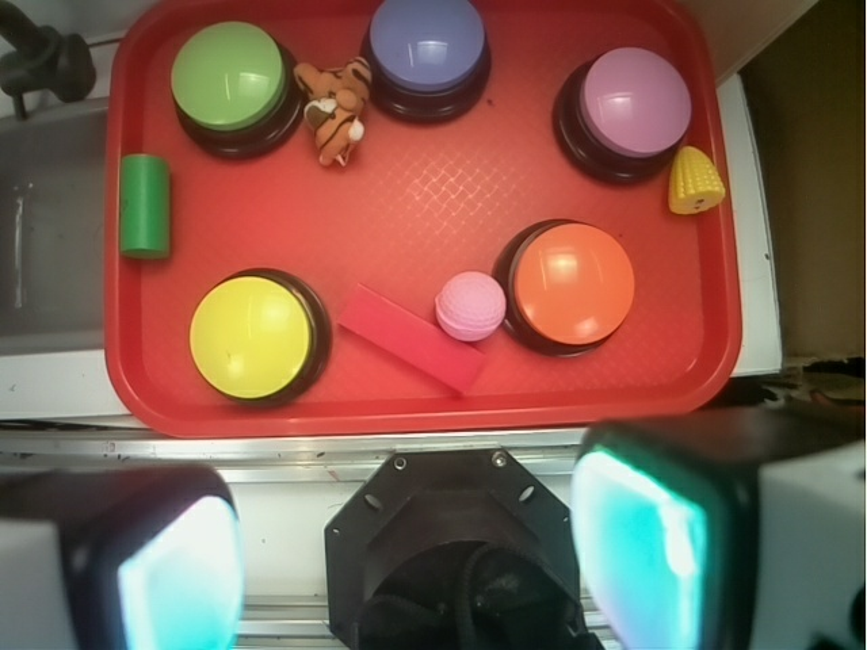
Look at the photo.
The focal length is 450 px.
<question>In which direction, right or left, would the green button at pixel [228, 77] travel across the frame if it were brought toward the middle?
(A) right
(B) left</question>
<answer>(A) right</answer>
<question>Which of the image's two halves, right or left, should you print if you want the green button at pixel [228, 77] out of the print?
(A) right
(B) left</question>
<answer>(A) right</answer>
